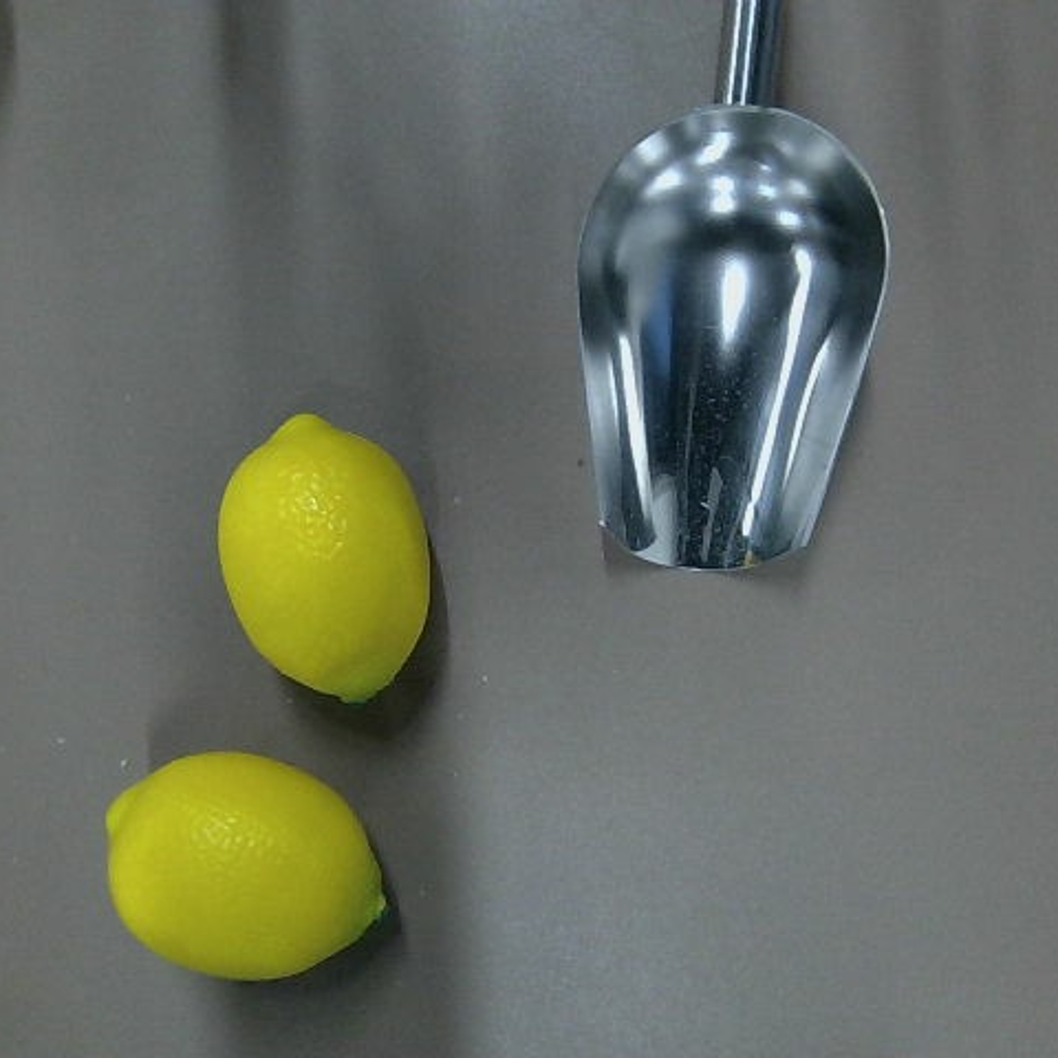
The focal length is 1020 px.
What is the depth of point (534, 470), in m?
0.36
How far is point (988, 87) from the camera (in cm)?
35.5
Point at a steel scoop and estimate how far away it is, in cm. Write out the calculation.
Pixel: (732, 353)
Edge pixels: (578, 285), (884, 285)
Size in pixels = 884 - 578 = 306 px
Physical size ~ 9.6 cm
Depth = focal length * physical size / size in pixels = 1020 * 9.6 / 306 = 32.0 cm
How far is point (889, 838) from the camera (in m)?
0.36
